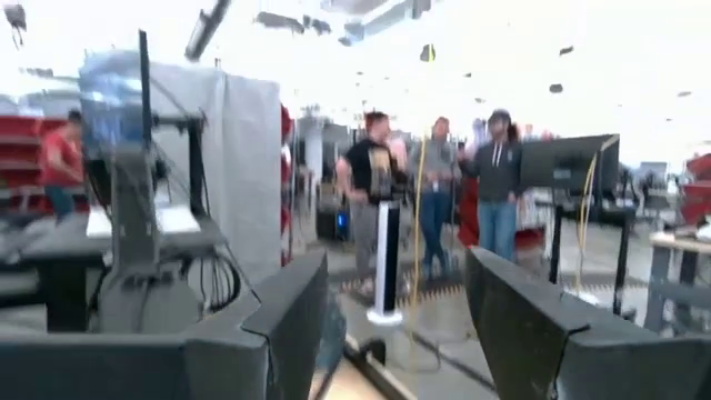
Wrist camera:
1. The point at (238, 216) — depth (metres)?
2.27
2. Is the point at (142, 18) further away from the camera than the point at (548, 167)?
yes
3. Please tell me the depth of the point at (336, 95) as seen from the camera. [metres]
5.11
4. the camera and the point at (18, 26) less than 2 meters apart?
no
